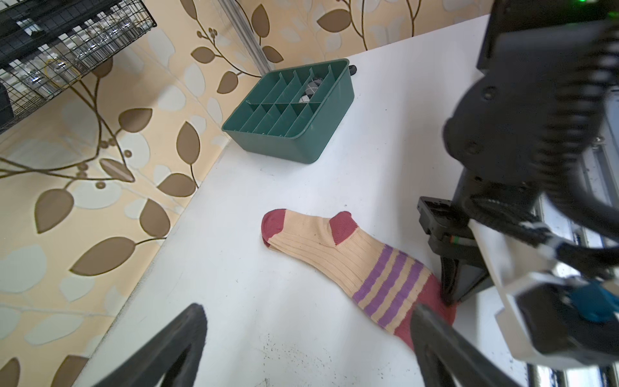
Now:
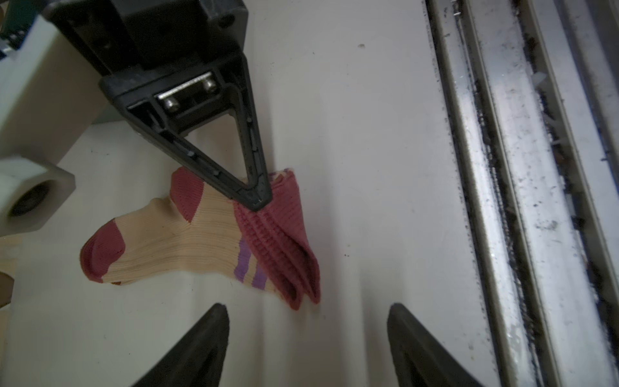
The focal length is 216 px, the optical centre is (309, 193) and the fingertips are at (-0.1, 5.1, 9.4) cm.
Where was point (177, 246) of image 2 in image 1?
[319, 252]
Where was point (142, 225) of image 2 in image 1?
[300, 224]
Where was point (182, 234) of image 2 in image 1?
[327, 248]
